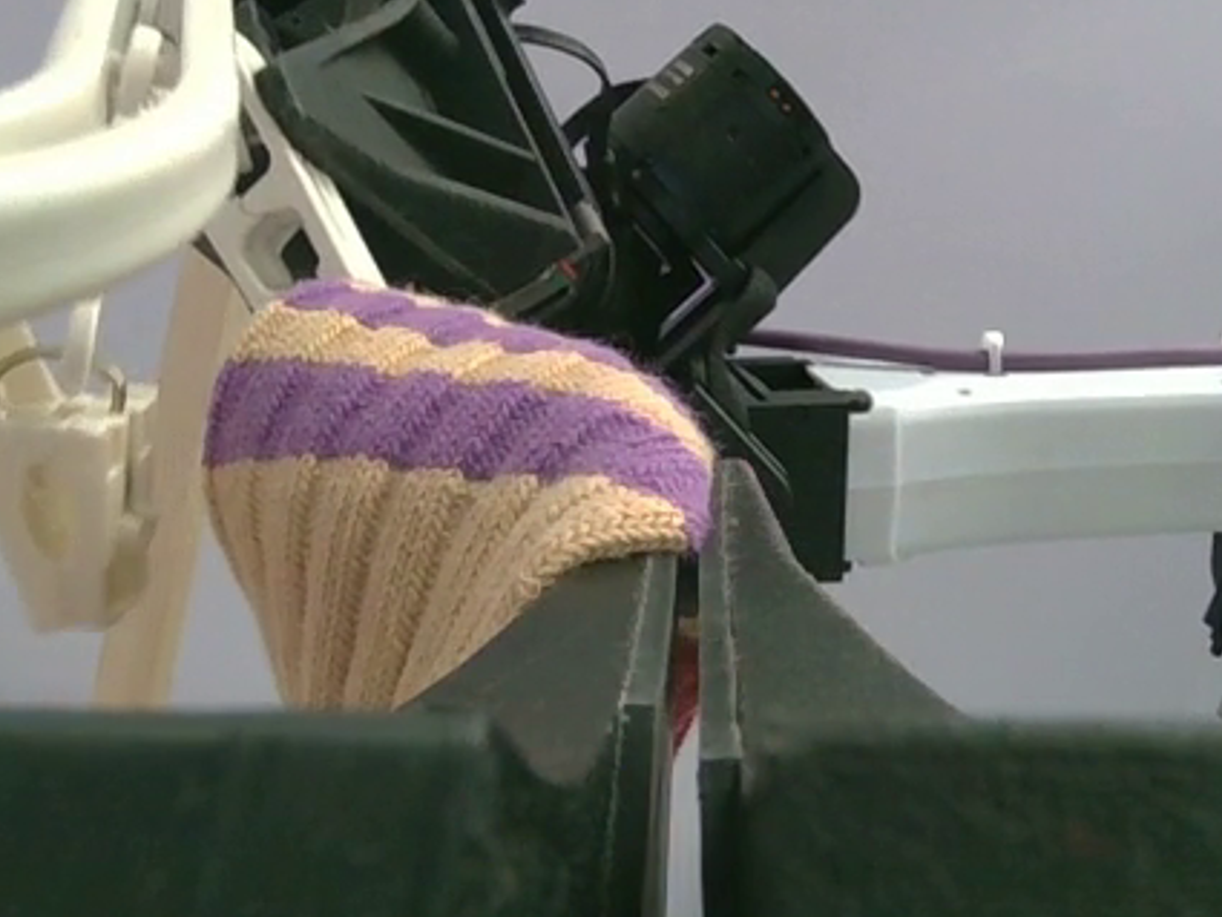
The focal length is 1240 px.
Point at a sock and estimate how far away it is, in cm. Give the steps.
Location: (441, 487)
Opposite edges: (229, 559), (615, 354)
Span in the image = √((615 - 229)² + (559 - 354)²) = 437 px
Real span ≈ 4.9 cm
Distance = focal length · real span / span in the image = 1240 · 4.9 / 437 = 13.9 cm
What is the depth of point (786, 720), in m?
0.074
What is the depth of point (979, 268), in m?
0.774
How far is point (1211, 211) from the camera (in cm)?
77.9
